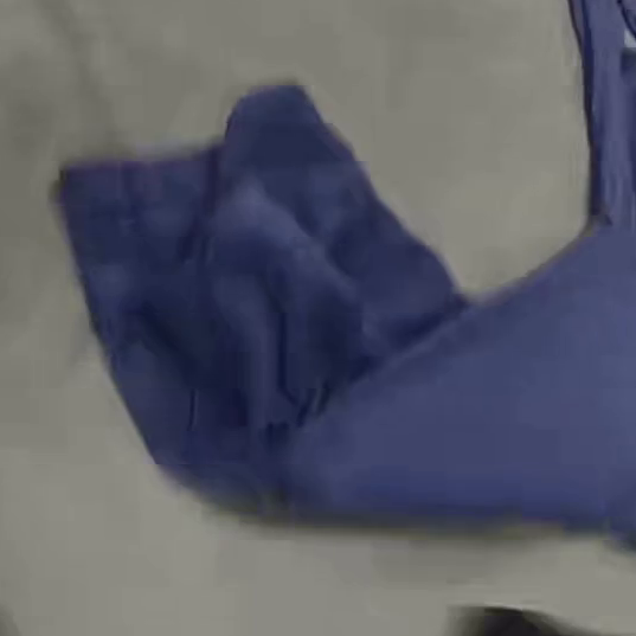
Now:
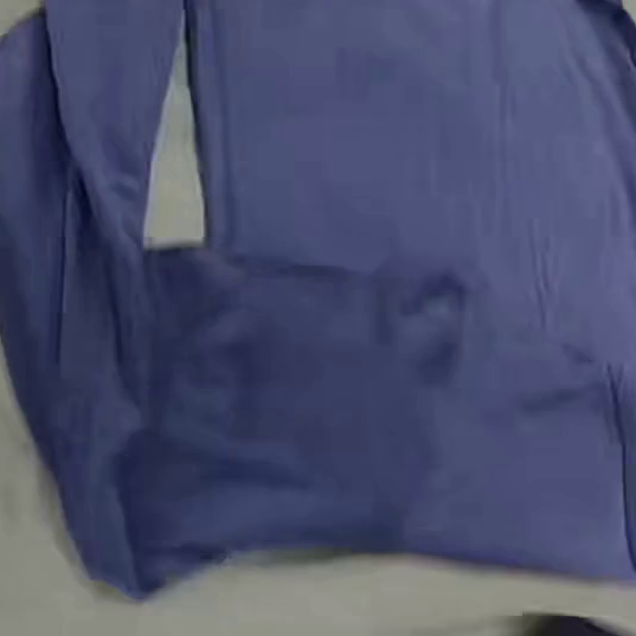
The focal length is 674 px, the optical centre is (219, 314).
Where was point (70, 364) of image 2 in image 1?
[225, 348]
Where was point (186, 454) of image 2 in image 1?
[322, 458]
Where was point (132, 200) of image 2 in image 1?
moved
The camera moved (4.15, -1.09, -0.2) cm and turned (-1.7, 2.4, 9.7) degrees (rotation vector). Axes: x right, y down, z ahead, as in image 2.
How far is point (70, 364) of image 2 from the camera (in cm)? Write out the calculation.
Same point in image 1: (225, 348)
Lens distortion: small
Without the rotation = (225, 348) rotated by (1.7, -2.4, -9.7) degrees = (201, 329)
Disparity in x = 201 − 70 = 131 px
Pixels from centre = 201 − 219 = -18 px
Depth = (focal length × move right − pixels from centre × move ahead) / disparity = (674 × 4.15 − (-18) × (-0.2)) / 131 = (2797.1 − 3.6) / 131 = 2793.5 / 131 = 21.3 cm
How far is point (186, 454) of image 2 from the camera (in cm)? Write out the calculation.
Same point in image 1: (322, 458)
Lens distortion: small
Without the rotation = (322, 458) rotated by (1.7, -2.4, -9.7) degrees = (314, 420)
Disparity in x = 314 − 186 = 128 px
Pixels from centre = 314 − 219 = 95 px
Depth = (focal length × move right − pixels from centre × move ahead) / disparity = (674 × 4.15 − 95 × (-0.2)) / 128 = (2797.1 − (-19)) / 128 = 2816.1 / 128 = 22.0 cm
